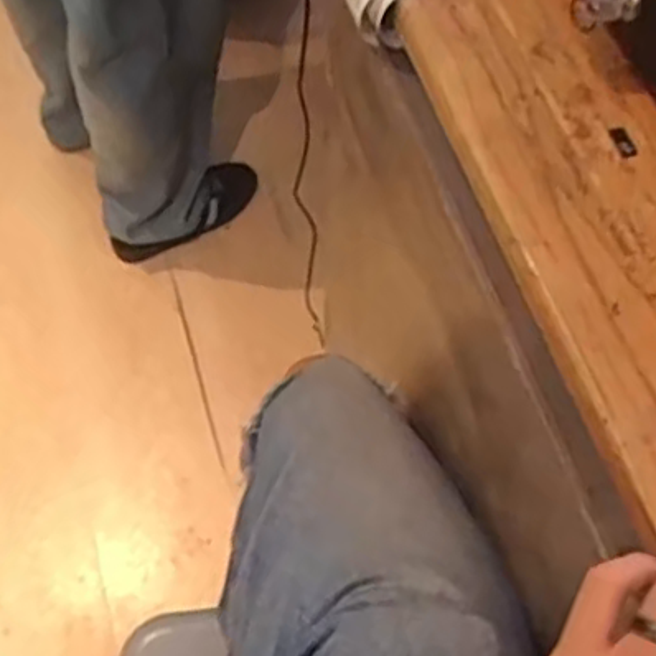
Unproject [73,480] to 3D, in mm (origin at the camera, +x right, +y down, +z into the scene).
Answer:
(-356, 213, 1285)

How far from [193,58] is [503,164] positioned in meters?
1.017

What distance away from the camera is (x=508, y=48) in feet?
1.592

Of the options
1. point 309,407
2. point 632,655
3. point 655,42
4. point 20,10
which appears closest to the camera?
point 632,655

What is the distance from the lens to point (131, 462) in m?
1.298

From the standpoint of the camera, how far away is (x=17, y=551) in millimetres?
1240

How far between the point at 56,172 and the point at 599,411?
1.283 m

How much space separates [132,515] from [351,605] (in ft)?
2.632

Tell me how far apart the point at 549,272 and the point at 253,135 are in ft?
4.053

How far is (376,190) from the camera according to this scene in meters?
0.642

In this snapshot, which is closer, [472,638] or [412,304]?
[472,638]

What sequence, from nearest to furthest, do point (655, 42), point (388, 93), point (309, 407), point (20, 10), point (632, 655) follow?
1. point (632, 655)
2. point (655, 42)
3. point (388, 93)
4. point (309, 407)
5. point (20, 10)

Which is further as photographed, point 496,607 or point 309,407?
point 309,407

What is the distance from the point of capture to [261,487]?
61.3 cm

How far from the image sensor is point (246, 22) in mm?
1476

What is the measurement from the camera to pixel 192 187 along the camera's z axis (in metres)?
1.380

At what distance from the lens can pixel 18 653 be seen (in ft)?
3.866

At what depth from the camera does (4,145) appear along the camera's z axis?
1554 mm

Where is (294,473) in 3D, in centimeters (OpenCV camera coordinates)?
(-2.1, 9.1, 57.9)

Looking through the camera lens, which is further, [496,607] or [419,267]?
[419,267]

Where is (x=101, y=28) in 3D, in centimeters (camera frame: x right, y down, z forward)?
(-26.8, -35.4, 106.7)

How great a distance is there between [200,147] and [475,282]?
1.025m

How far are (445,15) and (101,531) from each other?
0.935 m
